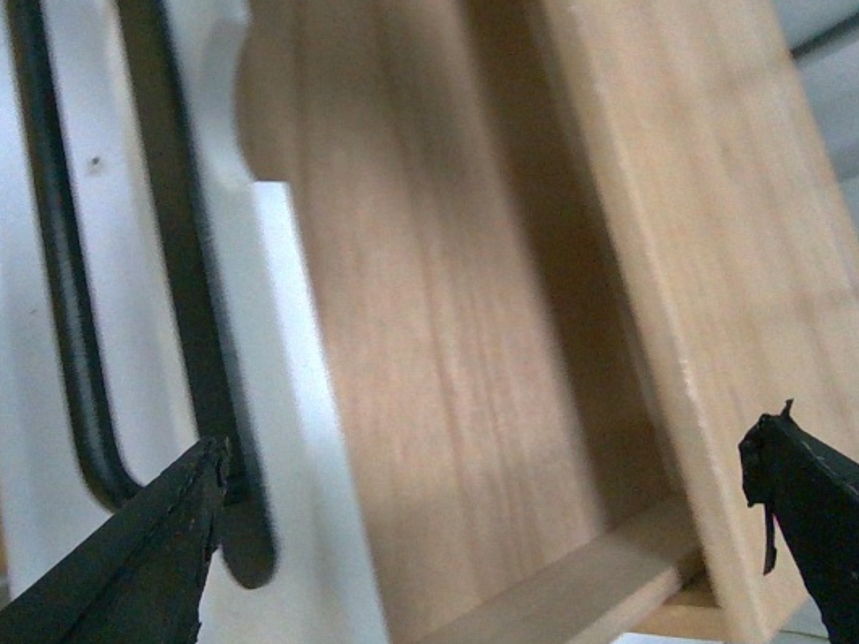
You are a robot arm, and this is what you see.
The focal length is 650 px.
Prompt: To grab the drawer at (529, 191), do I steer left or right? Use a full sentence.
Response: To bring the tool in line with the drawer at (529, 191), nudge it right.

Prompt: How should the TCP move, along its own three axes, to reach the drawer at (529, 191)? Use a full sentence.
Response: The hand-frame displacement from the fingertips to the drawer at (529, 191) is 5.0 cm to the right, 4.5 cm down and 22.6 cm forward.

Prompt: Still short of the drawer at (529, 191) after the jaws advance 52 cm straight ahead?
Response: no

